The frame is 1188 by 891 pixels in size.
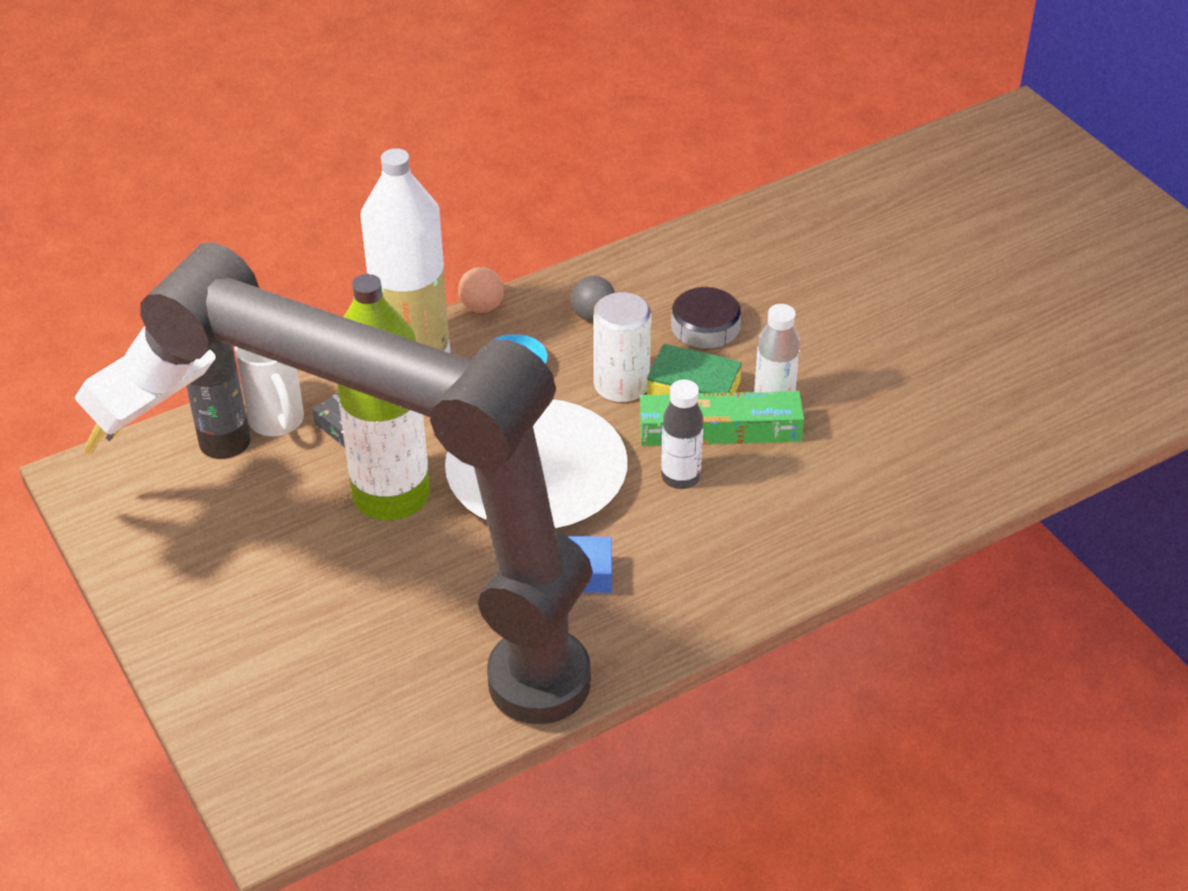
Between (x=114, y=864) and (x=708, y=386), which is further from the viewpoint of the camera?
(x=114, y=864)

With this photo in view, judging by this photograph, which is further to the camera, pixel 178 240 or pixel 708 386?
pixel 178 240

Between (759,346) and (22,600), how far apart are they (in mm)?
1400

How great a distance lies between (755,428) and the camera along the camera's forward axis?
2.199 metres

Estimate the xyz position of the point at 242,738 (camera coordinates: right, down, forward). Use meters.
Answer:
(-0.356, 0.296, 1.925)

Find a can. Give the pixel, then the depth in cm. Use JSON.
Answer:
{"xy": [706, 318], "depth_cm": 232.0}

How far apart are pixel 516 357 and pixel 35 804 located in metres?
1.402

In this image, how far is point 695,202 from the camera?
3.703m

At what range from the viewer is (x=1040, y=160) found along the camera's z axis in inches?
102.27

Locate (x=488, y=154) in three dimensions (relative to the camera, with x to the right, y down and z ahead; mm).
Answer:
(-211, -582, 3813)

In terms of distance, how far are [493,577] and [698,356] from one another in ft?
1.770

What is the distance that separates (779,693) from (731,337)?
0.746 m

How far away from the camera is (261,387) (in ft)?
7.129

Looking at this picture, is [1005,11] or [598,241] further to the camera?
[1005,11]

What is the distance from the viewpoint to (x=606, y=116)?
3904 millimetres

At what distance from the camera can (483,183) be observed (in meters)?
3.747

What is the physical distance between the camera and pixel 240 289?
6.010 feet

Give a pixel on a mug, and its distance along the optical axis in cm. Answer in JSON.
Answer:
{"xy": [269, 394], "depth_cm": 218.1}

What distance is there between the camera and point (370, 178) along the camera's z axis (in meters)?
3.760
